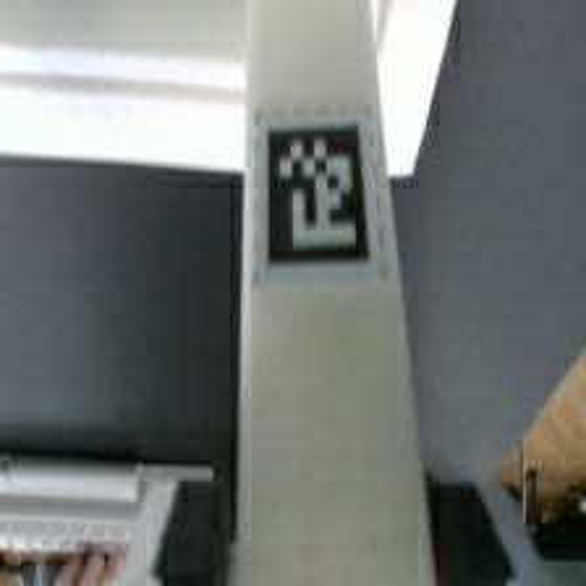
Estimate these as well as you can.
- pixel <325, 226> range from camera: 8 centimeters.
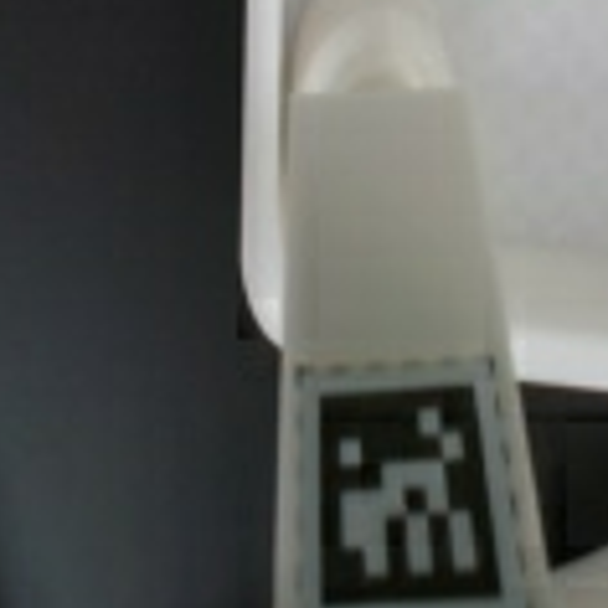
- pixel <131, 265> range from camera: 19 centimeters.
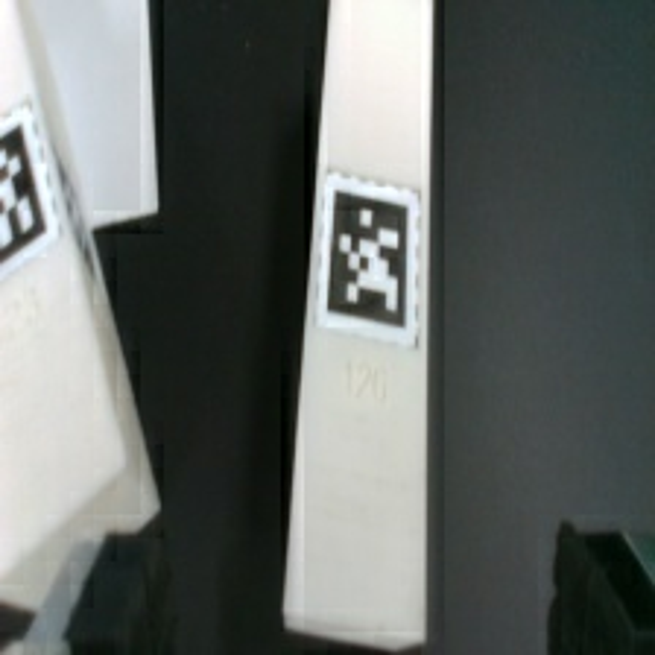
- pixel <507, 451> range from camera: 14 centimeters.
